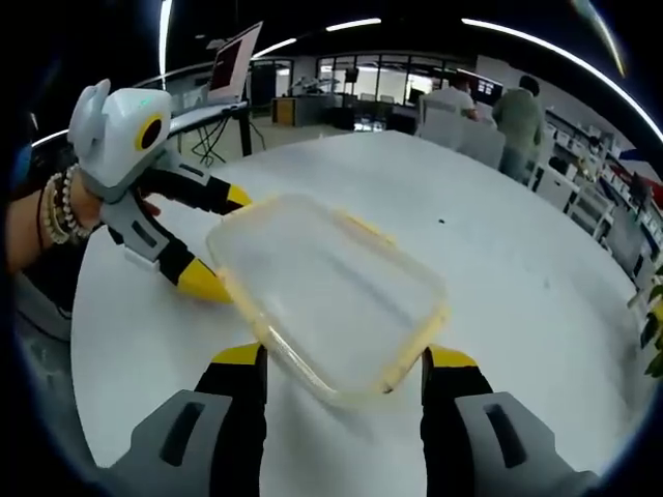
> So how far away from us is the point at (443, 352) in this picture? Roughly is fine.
0.09 m
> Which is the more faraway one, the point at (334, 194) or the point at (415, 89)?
The point at (415, 89)
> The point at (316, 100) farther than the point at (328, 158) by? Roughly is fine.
3.52 m
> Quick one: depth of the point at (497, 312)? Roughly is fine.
0.20 m
